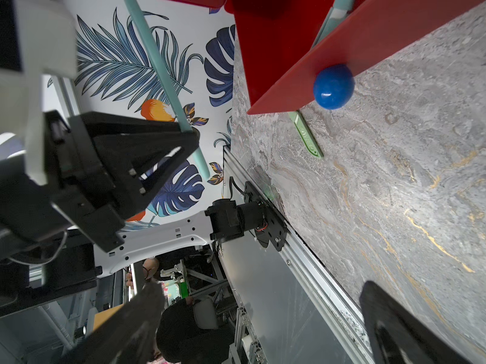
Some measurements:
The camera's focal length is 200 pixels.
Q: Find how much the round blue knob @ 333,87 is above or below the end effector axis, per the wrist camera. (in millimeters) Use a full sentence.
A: In the eye-in-hand camera, the up/down gap between the gripper's aim and the round blue knob @ 333,87 is 77 mm up.
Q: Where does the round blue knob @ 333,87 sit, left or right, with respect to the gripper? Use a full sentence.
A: The round blue knob @ 333,87 lies to the gripper's right.
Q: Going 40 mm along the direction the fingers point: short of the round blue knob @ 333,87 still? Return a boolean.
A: true
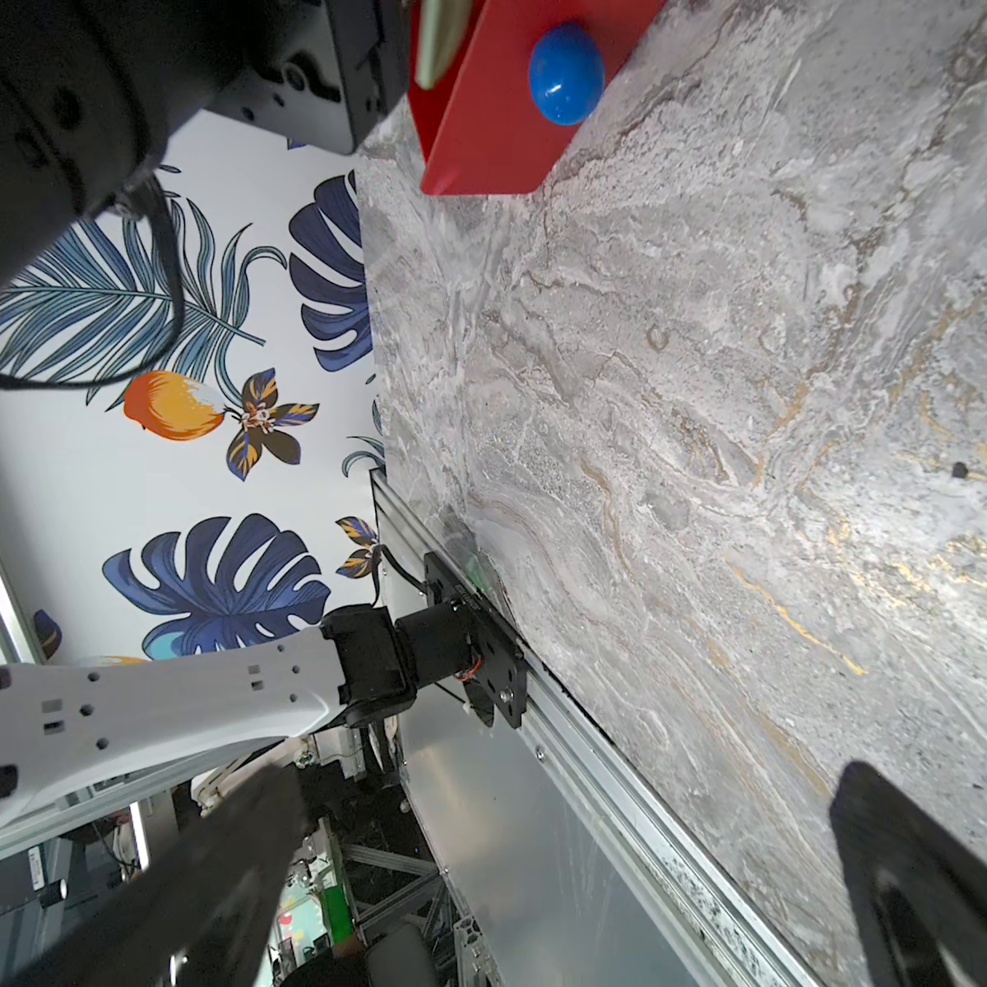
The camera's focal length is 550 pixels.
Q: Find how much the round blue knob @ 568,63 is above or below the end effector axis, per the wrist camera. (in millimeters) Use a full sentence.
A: In the eye-in-hand camera, the up/down gap between the gripper's aim and the round blue knob @ 568,63 is 127 mm up.
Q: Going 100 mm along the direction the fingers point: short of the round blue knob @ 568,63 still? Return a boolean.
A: true
